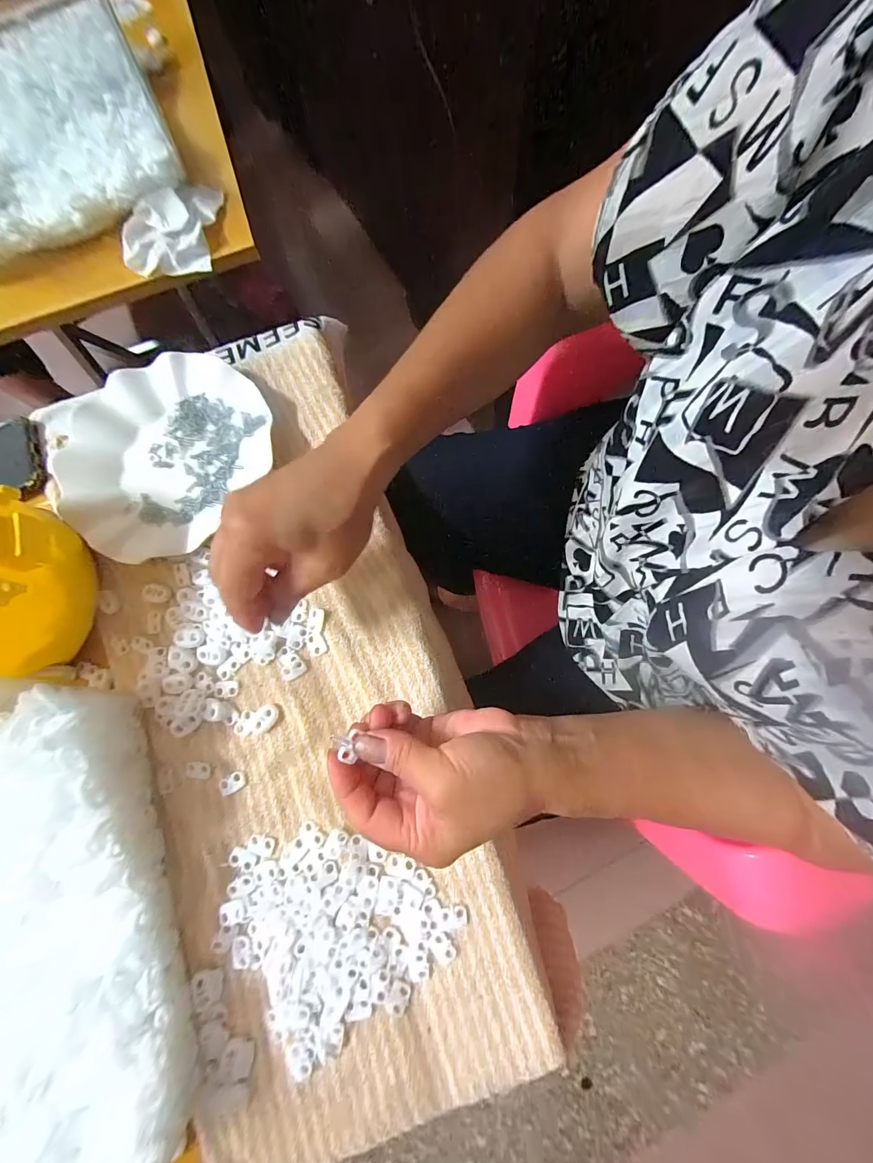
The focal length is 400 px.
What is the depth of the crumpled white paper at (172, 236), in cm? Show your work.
Edges: (124, 222), (215, 222)
Physical size: about 9.5 cm
Size in the image = 215 - 124 = 91 px
Depth = focal length * physical size / size in the image = 400 * 9.5 / 91 = 41.8 cm
